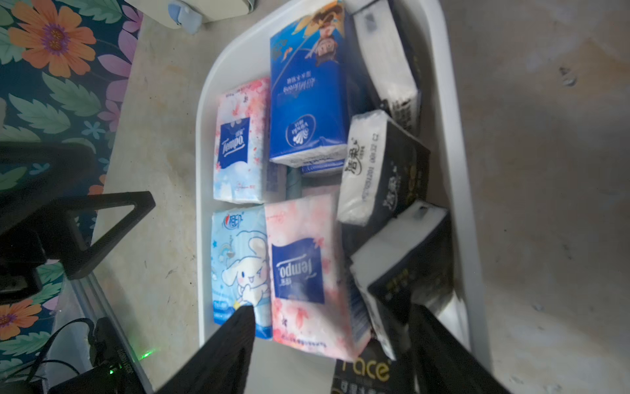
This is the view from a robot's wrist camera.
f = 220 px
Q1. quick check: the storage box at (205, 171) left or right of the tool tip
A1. left

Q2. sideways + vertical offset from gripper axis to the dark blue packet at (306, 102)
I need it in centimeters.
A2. left: 0.9 cm and up: 7.6 cm

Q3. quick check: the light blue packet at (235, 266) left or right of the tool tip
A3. left

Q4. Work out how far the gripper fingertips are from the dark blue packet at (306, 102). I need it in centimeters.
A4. 9.6 cm

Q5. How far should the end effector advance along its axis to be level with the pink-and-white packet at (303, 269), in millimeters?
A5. 20 mm

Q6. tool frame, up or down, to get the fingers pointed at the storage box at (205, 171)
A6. up

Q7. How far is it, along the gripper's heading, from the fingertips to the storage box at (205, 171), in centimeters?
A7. 7.9 cm

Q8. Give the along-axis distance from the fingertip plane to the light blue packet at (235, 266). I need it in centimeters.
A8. 3.8 cm

